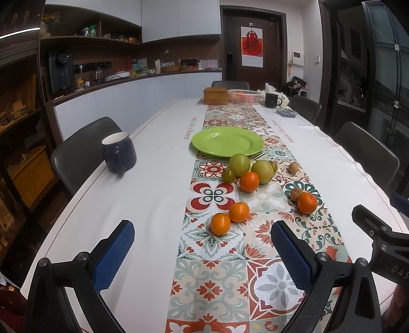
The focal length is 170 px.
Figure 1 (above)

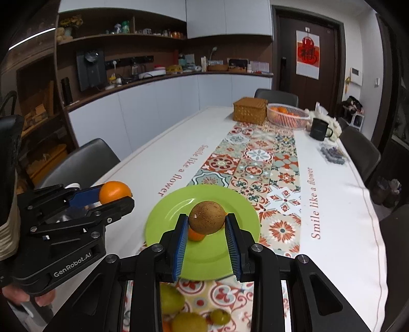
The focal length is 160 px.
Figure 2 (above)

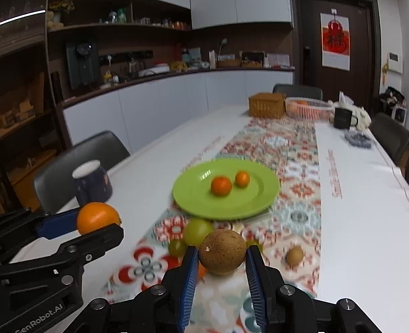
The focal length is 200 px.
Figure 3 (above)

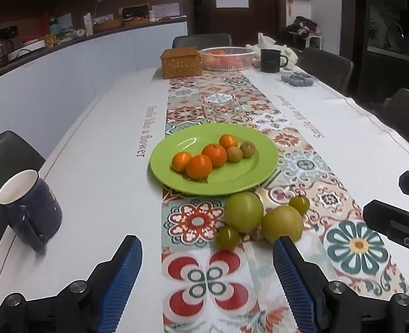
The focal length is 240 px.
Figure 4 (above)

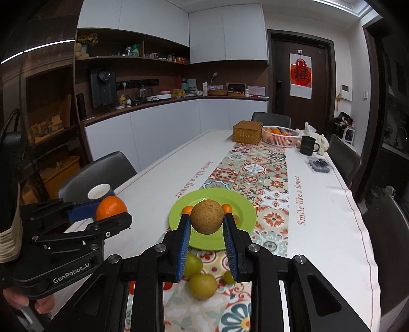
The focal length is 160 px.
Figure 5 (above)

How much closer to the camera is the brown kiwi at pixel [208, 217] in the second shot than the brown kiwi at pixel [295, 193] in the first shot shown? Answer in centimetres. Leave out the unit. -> 17.9
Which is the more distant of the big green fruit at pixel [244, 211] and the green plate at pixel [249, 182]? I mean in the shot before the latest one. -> green plate
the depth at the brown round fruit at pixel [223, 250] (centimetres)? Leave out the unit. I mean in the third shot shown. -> 10.5
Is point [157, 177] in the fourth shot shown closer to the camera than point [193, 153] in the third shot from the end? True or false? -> True.
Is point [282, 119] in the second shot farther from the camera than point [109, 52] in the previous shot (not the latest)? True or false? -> False.
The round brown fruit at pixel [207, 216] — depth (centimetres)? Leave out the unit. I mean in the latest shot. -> 10.8
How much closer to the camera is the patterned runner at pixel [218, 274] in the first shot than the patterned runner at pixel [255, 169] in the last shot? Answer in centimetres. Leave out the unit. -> 43.9
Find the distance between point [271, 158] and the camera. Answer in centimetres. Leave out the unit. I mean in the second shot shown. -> 48.9
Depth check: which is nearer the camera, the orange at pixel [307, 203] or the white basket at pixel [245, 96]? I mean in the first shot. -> orange
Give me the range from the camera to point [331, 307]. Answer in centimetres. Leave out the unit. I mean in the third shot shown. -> 5.4
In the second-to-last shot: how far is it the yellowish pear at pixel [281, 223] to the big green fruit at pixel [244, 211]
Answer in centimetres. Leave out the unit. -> 4.4
